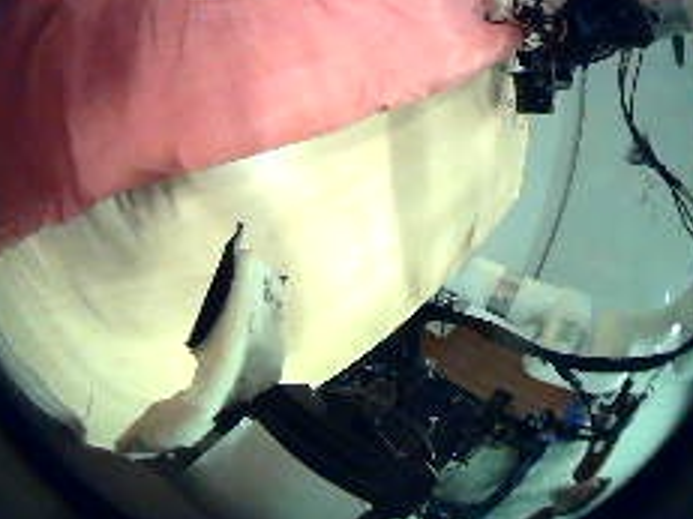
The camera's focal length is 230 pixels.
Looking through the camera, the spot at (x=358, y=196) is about 17.6 cm away.
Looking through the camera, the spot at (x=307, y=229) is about 16.2 cm away.
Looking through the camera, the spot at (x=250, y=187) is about 12.2 cm away.
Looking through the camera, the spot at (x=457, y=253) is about 38.1 cm away.
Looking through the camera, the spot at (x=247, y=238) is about 13.9 cm away.
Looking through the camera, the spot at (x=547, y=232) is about 93.0 cm away.
